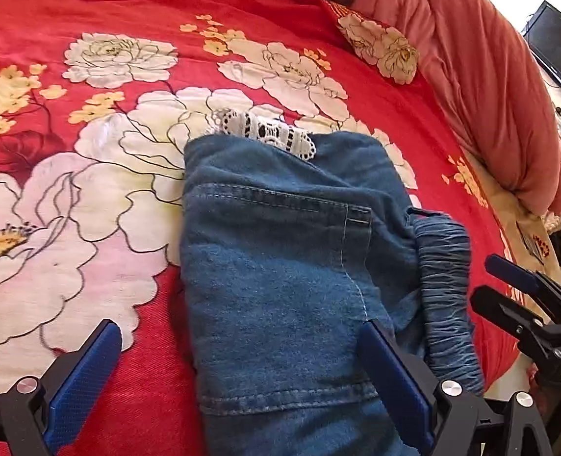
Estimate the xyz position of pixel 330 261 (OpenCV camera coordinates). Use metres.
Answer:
(0.024, 0.015, 0.139)

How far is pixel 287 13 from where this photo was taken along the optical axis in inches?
16.18

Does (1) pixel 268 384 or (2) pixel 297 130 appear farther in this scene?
(2) pixel 297 130

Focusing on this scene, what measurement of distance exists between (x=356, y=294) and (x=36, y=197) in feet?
0.546

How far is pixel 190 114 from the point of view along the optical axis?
207 mm

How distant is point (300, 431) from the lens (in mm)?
84

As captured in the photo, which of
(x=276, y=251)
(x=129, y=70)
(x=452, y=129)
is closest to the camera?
(x=276, y=251)

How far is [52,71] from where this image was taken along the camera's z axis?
0.175m

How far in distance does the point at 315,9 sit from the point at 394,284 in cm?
49.4

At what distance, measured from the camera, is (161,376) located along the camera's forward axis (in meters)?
0.104

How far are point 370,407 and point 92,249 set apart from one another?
0.138 meters

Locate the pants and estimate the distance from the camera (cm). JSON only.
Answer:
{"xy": [287, 303], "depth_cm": 11.6}

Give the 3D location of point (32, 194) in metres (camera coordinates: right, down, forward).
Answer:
(-0.130, -0.020, 0.119)

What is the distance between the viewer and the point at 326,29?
1.455ft

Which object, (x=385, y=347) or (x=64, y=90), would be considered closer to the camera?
(x=385, y=347)

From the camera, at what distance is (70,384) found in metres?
0.061

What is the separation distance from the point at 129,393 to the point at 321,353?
0.250 feet

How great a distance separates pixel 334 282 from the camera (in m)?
0.127
